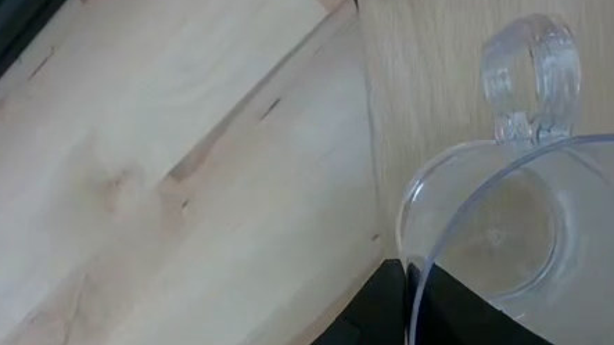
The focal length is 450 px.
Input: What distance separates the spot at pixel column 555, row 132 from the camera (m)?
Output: 0.151 meters
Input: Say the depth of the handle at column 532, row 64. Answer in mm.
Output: 152 millimeters
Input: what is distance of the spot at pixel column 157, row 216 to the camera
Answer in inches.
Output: 9.4 inches
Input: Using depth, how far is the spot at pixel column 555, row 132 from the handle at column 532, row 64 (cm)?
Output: 2.5 centimeters
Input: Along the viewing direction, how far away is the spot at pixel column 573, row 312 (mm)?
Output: 154 millimeters
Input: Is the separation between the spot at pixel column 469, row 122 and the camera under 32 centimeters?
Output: yes
